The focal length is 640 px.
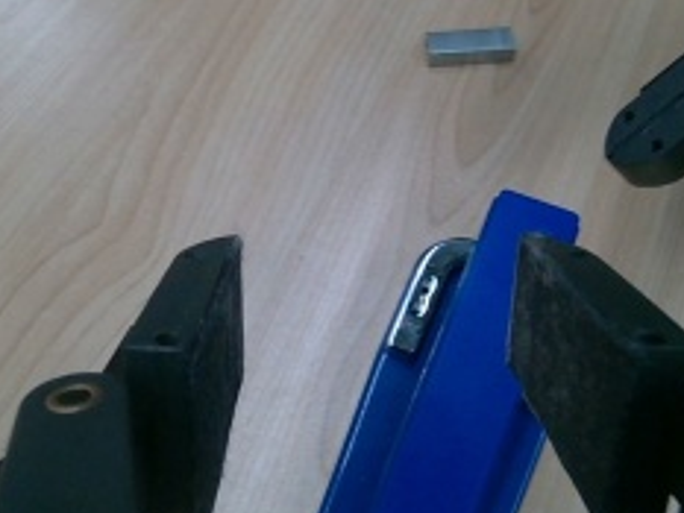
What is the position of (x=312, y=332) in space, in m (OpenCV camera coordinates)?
(-0.010, 0.026, 0.220)

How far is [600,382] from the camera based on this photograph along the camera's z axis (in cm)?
7.7

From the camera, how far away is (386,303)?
0.735ft

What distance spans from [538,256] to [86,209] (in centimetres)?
19.6

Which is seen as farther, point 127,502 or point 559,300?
point 559,300

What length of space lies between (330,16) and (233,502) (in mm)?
205

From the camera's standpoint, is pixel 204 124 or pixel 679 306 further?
pixel 204 124

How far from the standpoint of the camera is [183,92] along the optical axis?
26.6 cm

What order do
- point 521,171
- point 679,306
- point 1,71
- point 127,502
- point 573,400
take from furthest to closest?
1. point 1,71
2. point 521,171
3. point 679,306
4. point 573,400
5. point 127,502

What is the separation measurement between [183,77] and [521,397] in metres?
0.193

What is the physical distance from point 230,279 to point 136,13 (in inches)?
9.28

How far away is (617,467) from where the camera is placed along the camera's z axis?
0.244 feet

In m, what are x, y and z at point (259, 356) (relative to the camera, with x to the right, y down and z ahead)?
(-0.028, 0.034, 0.216)

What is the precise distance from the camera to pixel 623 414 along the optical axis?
72mm

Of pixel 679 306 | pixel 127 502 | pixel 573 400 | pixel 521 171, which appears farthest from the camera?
pixel 521 171

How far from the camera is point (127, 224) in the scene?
23.9cm

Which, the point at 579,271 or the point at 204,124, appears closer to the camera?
the point at 579,271

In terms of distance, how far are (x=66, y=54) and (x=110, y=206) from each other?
8.6 cm

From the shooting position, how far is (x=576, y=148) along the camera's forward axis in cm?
25.0

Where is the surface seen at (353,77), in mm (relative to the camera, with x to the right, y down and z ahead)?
(5, -75, 268)

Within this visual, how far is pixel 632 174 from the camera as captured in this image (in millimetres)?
171

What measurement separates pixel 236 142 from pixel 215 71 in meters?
0.039

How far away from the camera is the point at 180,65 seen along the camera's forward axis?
0.273 metres
